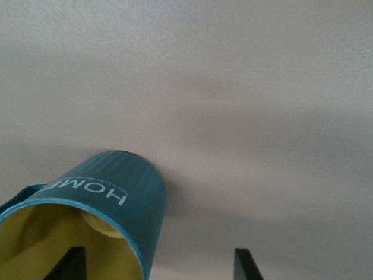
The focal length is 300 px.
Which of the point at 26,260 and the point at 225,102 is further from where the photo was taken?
the point at 225,102

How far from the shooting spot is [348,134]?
21.1cm

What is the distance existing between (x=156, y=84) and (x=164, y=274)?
15.9 centimetres

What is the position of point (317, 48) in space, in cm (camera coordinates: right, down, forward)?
(8.8, -6.1, 20.0)

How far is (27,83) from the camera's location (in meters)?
0.218

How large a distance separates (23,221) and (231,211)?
145mm

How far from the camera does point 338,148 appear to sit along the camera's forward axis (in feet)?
0.701

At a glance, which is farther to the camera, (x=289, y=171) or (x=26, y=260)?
(x=289, y=171)

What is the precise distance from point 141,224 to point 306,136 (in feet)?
0.443

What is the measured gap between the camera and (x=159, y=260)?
24.5cm

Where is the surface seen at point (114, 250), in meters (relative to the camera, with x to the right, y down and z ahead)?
(-0.055, 0.084, 0.219)

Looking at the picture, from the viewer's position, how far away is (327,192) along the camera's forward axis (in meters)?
0.222

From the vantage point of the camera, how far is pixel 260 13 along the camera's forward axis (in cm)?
19.7

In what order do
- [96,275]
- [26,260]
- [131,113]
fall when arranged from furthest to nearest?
[131,113], [96,275], [26,260]

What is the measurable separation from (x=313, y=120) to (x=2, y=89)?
23.1 centimetres

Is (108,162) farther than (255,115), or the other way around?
(255,115)

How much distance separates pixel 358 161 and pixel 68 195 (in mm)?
198

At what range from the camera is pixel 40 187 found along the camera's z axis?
0.642 feet

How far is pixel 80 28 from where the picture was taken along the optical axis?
0.207 metres

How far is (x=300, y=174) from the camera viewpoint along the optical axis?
0.220m

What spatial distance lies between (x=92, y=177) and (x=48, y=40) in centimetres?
11.5

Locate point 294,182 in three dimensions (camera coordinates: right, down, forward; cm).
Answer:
(8.1, 3.3, 22.2)

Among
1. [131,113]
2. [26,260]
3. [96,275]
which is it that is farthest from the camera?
[131,113]
